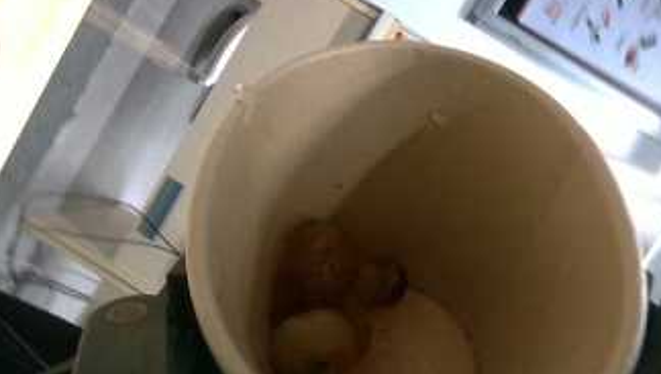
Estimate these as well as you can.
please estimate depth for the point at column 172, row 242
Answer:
1.4 m
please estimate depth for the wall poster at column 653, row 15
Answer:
1.3 m
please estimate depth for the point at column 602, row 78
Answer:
1.4 m
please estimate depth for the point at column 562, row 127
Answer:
0.1 m
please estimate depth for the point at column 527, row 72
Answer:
1.4 m
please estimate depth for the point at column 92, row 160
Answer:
1.6 m
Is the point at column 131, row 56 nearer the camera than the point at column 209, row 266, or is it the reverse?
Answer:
the point at column 209, row 266
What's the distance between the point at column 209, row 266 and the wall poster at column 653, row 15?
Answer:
1.7 m
